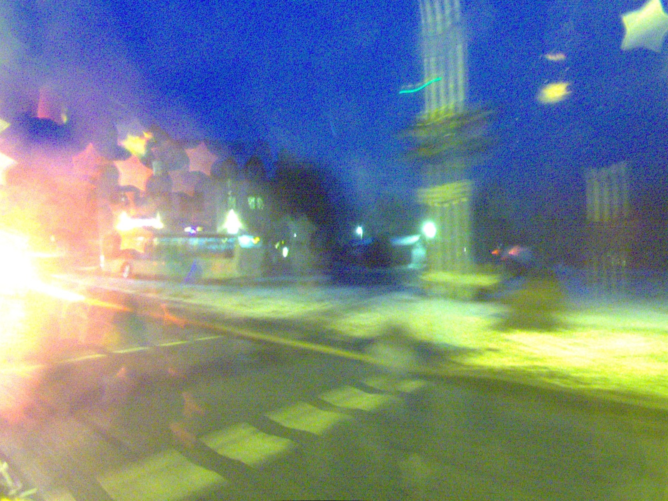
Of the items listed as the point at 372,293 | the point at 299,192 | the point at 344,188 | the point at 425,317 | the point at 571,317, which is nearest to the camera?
the point at 571,317

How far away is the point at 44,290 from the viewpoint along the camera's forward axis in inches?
682

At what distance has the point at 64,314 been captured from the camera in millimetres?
10408

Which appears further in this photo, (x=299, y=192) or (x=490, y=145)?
(x=299, y=192)

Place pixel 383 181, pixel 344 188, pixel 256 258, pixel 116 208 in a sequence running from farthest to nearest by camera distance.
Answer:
pixel 344 188 > pixel 116 208 > pixel 256 258 > pixel 383 181

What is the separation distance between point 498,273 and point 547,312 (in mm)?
7133

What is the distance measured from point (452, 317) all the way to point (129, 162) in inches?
1732

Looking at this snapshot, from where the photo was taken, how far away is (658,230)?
25996mm

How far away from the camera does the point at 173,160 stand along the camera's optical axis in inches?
1805

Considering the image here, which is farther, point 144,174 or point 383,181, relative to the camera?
point 144,174

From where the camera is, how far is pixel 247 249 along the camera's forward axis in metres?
24.0

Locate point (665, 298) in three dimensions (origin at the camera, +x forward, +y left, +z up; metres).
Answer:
(14.14, -11.05, -1.55)

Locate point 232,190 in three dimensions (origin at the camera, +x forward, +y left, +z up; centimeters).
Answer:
(4839, 1185, 680)

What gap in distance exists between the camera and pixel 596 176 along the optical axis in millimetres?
7463

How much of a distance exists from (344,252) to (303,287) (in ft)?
106

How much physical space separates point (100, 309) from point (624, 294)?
58.5ft

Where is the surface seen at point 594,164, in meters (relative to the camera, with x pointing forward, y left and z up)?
(7.36, -4.54, 1.46)

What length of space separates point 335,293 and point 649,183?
70.5ft

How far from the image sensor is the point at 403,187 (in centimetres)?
622

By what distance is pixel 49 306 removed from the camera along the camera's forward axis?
1215 centimetres

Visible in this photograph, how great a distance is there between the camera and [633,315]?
10264 mm

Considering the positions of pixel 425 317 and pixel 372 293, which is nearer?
pixel 425 317

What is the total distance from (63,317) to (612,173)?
11.8 m
